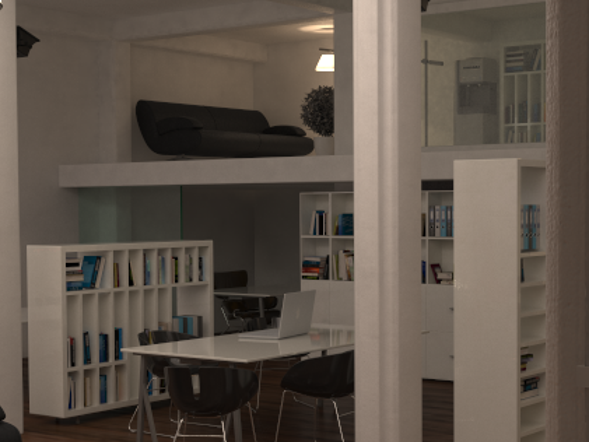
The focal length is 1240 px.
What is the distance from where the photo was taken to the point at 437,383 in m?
15.9

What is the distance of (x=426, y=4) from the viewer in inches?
391

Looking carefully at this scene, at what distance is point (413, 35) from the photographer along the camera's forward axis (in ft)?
31.6

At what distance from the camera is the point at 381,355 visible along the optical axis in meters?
9.48

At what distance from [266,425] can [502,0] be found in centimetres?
659

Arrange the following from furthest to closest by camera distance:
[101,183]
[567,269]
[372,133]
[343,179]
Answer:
[101,183] > [343,179] > [372,133] > [567,269]

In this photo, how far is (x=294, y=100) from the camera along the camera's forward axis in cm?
2300

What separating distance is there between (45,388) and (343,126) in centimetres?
630

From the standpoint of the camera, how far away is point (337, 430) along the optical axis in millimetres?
12686

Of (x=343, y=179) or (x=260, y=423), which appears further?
(x=343, y=179)

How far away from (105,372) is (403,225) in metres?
5.26

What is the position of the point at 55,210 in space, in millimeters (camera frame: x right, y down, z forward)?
(-3768, -160, 19721)

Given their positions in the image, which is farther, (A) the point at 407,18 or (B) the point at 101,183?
(B) the point at 101,183

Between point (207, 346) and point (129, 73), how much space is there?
9.39 metres

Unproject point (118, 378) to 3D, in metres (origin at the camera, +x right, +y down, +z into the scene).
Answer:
(-1.94, 1.74, 13.72)

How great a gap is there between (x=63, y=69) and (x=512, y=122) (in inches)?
299

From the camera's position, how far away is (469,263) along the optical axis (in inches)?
430

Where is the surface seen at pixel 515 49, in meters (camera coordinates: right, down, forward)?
(2.86, -2.21, 16.02)

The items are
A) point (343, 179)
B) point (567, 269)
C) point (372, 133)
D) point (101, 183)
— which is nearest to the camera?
point (567, 269)

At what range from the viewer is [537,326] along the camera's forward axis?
11203mm

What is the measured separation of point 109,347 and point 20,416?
4.39ft

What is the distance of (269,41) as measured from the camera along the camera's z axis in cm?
2285

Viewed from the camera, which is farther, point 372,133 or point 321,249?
point 321,249
